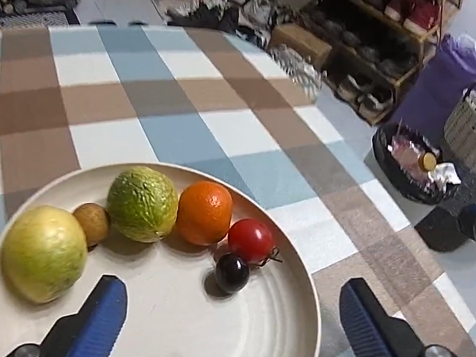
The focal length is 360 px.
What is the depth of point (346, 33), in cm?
145.3
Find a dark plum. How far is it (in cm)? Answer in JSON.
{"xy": [231, 273], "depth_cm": 21.8}
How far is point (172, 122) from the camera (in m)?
0.339
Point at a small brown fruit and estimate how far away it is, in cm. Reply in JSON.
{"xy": [91, 222], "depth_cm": 20.5}
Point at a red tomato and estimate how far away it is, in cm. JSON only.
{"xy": [251, 239], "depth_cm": 23.2}
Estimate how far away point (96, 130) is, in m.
0.299
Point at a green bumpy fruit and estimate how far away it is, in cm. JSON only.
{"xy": [142, 203], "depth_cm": 20.4}
